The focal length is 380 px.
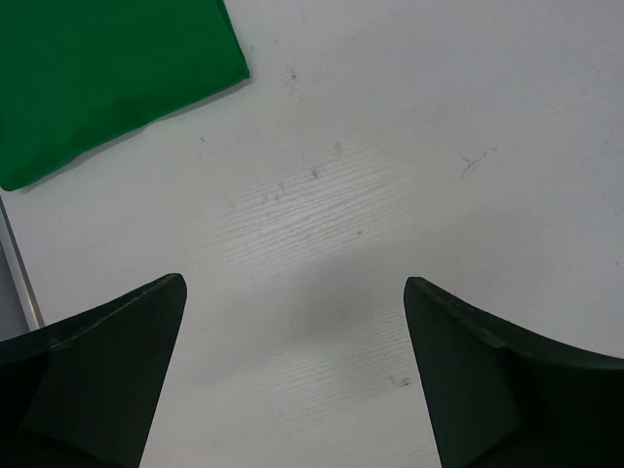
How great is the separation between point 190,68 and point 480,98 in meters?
0.238

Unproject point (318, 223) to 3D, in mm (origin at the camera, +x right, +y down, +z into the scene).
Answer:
(9, -14, 322)

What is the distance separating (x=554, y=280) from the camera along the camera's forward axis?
0.307m

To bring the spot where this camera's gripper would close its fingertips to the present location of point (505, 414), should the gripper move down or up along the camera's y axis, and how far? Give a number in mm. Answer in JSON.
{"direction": "down", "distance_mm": 19}

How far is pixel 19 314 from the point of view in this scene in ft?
1.127

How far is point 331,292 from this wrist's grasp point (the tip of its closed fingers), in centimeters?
17.5

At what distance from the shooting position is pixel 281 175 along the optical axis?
0.325 m

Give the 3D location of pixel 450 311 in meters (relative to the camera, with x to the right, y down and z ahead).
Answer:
(0.040, 0.020, 0.106)

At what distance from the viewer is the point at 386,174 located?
318mm

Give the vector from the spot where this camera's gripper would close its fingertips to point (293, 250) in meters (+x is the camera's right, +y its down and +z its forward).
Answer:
(-0.006, -0.008, 0.174)

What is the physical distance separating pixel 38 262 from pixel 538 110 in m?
0.452

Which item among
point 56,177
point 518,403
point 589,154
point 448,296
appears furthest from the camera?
point 56,177

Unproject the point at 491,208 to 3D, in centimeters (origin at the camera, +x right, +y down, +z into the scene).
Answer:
(15.1, -2.6, 31.1)

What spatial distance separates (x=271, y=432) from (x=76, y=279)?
219mm

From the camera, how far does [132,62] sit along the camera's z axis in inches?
12.10

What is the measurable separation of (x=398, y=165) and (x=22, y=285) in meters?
0.352

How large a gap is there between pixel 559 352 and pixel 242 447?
12.34 inches

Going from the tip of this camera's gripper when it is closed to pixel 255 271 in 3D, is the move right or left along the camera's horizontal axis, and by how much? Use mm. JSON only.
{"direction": "left", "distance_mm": 39}

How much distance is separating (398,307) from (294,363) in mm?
99

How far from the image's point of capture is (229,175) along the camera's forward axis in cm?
32.8

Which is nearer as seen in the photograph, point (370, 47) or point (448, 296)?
point (448, 296)

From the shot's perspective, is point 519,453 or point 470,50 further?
point 470,50

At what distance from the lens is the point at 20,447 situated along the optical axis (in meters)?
0.068

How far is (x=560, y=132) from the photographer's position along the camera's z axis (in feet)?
1.007

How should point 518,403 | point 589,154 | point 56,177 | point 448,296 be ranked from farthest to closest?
point 56,177
point 589,154
point 448,296
point 518,403

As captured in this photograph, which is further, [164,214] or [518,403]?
[164,214]

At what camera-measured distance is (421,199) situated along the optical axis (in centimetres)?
31.5
